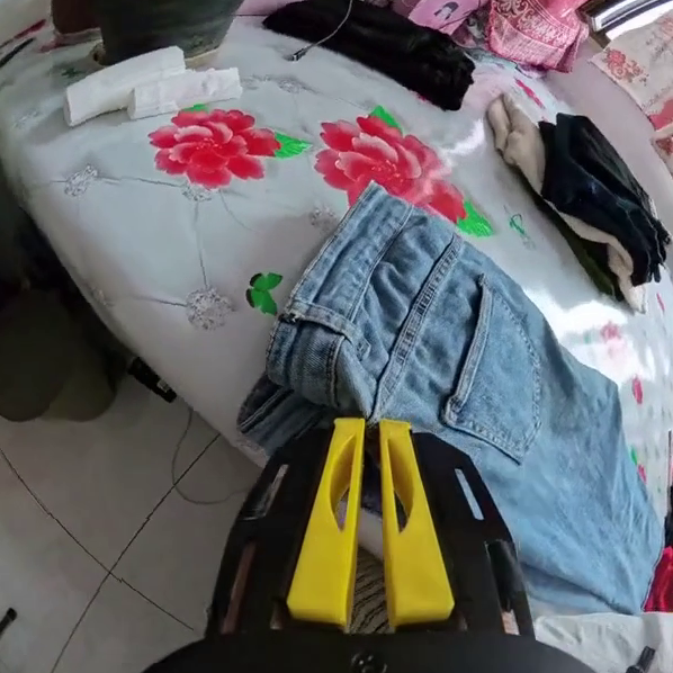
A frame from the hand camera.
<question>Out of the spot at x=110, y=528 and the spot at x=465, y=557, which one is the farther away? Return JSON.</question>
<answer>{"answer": "spot at x=110, y=528"}</answer>
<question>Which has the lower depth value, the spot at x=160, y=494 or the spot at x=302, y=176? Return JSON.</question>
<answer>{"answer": "spot at x=302, y=176"}</answer>
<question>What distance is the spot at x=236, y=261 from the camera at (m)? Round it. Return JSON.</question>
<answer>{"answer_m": 0.28}</answer>
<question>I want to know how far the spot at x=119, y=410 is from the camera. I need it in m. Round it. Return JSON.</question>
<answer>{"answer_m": 0.96}</answer>
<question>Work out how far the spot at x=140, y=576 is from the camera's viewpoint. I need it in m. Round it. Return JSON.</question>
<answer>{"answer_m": 0.76}</answer>
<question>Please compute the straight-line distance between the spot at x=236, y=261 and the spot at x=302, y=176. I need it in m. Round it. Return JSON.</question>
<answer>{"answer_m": 0.14}</answer>
